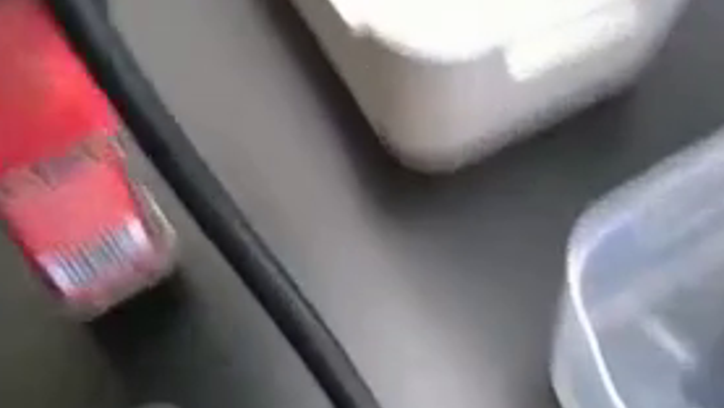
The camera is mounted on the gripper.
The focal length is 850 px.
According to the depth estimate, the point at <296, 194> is 336 millimetres from the camera.
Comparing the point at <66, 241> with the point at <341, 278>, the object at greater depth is the point at <341, 278>.
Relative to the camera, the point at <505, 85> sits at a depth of 297 millimetres.
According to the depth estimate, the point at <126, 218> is 261 millimetres from the camera.
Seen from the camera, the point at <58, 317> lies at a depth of 313 millimetres.
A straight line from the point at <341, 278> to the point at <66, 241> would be 104 millimetres long.
